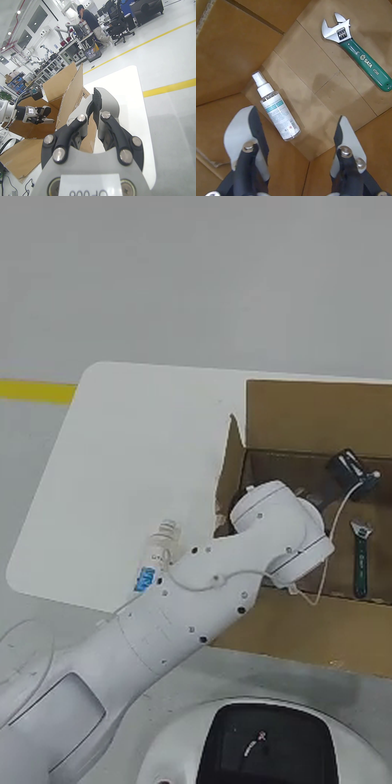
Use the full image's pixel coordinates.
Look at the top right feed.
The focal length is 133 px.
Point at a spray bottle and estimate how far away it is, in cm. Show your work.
Location: (275, 109)
Edge pixels: (255, 73), (294, 138)
Apparent size = √((294 - 255)² + (138 - 73)²) = 76 px
True size ≈ 14.0 cm
Distance from the camera = focal length · true size / apparent size = 133 · 14.0 / 76 = 24.5 cm
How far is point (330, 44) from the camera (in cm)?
21.8
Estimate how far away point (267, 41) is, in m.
0.203
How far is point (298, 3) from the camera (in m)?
0.180
